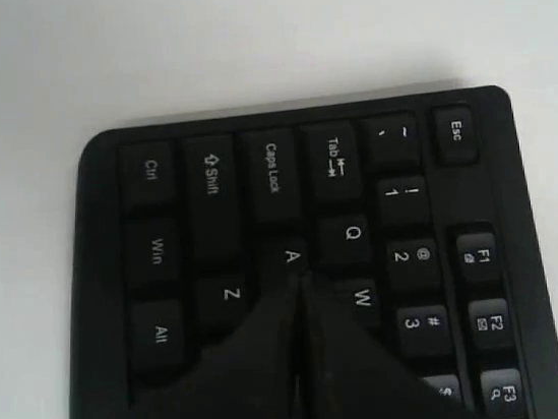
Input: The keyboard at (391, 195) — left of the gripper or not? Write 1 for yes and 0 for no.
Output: 0
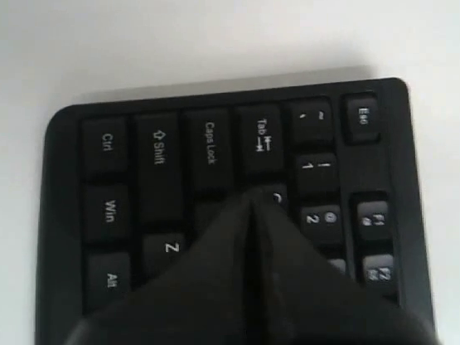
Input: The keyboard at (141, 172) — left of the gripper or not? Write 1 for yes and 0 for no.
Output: 1
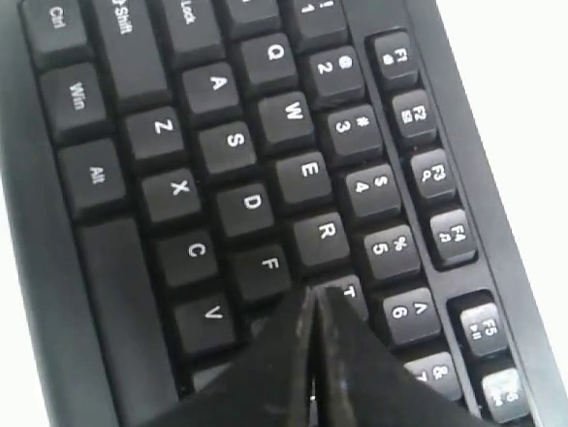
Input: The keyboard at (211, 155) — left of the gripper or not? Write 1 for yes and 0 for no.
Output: 1
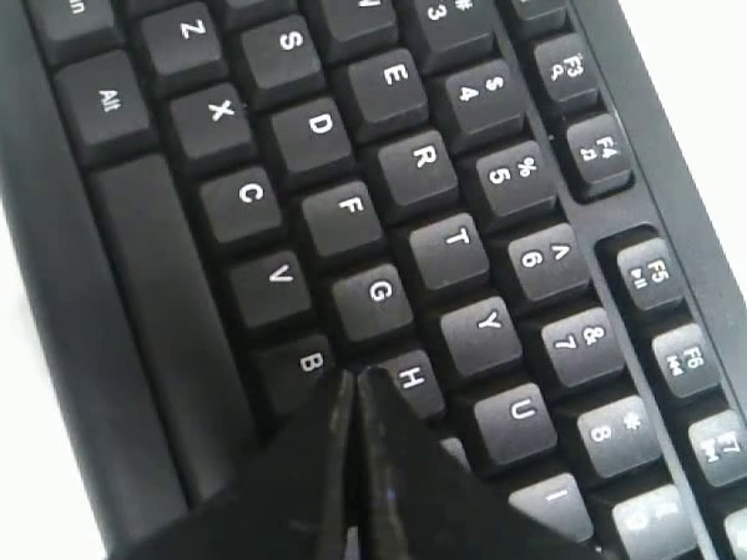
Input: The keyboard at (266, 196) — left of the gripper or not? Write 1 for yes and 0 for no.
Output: 1
